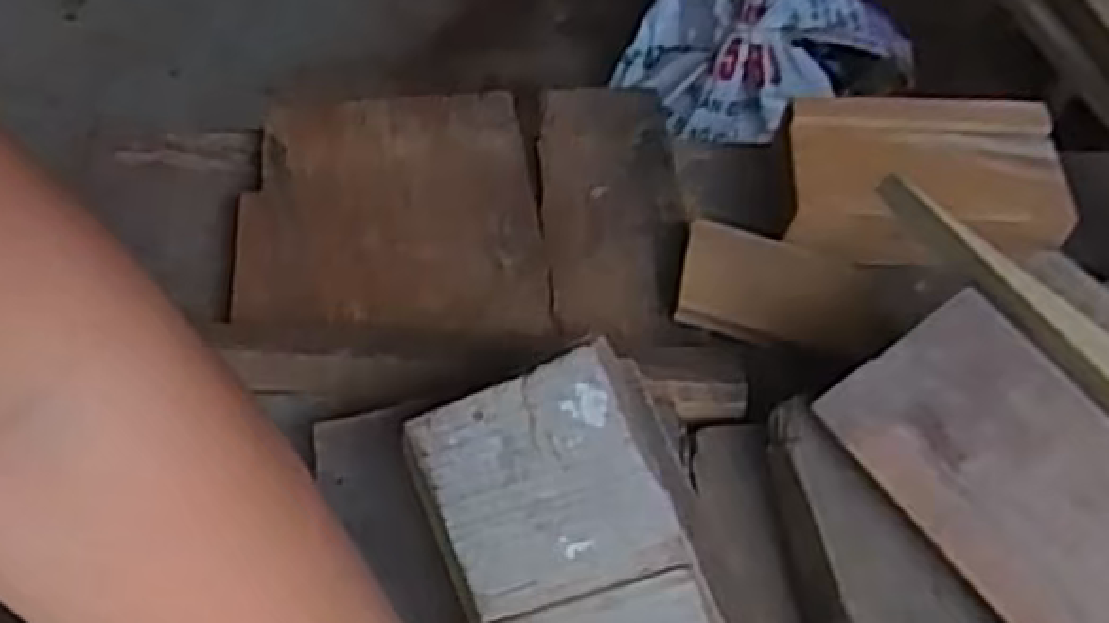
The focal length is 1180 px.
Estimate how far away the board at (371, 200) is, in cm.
65.2
